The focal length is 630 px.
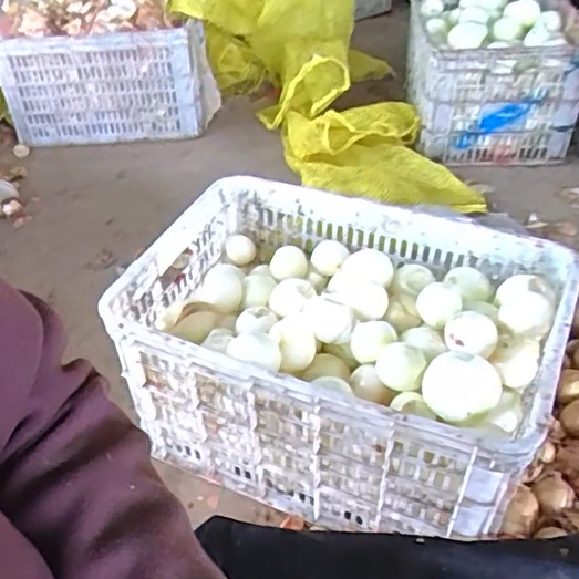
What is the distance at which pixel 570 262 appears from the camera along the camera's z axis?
812 mm

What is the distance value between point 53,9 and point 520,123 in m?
1.19

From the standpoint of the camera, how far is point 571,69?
4.240 ft

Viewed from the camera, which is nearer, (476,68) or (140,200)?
(476,68)

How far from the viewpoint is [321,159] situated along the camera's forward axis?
144.7cm

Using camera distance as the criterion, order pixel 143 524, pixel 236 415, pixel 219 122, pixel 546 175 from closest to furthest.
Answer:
1. pixel 143 524
2. pixel 236 415
3. pixel 546 175
4. pixel 219 122

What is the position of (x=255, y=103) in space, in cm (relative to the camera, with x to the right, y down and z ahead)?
(-10.2, -53.2, 187.0)

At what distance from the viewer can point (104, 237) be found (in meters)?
1.41

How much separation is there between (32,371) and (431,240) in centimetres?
71.9

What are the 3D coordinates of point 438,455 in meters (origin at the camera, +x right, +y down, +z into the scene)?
(0.152, 0.170, 0.648)

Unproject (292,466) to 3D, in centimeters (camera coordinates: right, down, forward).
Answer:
(0.4, 22.5, 79.0)

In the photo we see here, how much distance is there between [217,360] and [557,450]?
0.49m

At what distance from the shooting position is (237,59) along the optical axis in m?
1.86

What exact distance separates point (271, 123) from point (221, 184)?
0.76 m

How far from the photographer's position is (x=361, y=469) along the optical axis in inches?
28.65

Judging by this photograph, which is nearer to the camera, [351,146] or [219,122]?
[351,146]

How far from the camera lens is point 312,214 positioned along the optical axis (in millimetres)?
959

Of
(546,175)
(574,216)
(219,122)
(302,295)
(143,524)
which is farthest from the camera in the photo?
(219,122)

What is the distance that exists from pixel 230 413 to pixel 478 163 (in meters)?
0.95

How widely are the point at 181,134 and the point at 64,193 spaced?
33.9 cm

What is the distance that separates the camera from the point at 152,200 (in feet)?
4.90

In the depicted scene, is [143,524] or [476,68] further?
[476,68]

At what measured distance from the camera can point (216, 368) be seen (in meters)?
0.72
